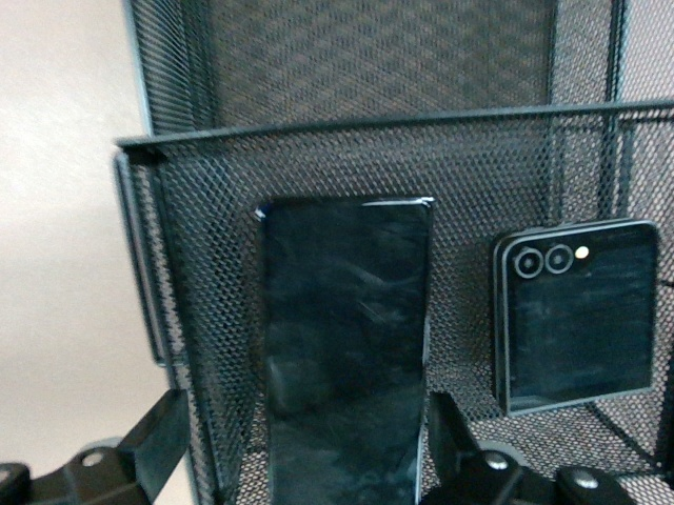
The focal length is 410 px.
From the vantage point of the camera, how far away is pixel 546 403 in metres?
0.18

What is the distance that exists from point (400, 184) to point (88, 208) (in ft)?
0.72

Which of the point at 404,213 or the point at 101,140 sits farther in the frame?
the point at 101,140

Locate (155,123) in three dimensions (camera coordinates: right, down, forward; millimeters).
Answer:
(-74, -53, 163)

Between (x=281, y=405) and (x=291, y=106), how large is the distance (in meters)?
0.20

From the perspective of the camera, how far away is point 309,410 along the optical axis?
0.582 ft

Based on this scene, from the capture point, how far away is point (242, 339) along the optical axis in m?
0.23

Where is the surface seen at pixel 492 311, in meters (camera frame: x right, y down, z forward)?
(0.067, 0.025, 0.178)

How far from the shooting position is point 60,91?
0.26 metres

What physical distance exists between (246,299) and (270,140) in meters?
0.11

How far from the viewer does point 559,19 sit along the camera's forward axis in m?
0.28

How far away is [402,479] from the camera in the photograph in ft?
0.62

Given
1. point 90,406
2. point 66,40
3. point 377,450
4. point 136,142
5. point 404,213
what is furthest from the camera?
point 90,406

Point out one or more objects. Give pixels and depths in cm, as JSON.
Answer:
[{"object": "long slim black slab phone", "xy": [342, 347], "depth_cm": 17.3}, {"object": "small squarish black flip phone", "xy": [576, 316], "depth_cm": 17.3}]

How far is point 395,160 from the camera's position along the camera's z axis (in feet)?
0.96

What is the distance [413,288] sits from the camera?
0.17m

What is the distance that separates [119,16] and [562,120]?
10.51 inches

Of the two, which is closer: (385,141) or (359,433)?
(359,433)
